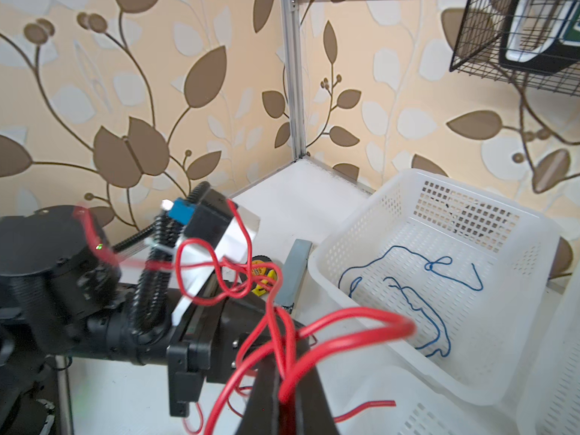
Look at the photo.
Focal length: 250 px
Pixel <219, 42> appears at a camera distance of 571 millimetres.
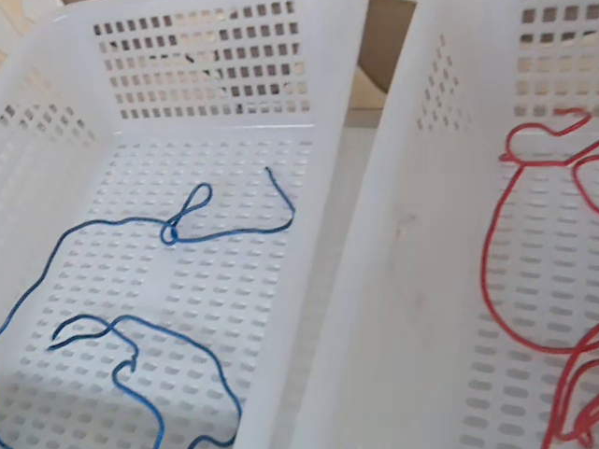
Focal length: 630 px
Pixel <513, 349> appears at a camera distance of 347 millimetres.
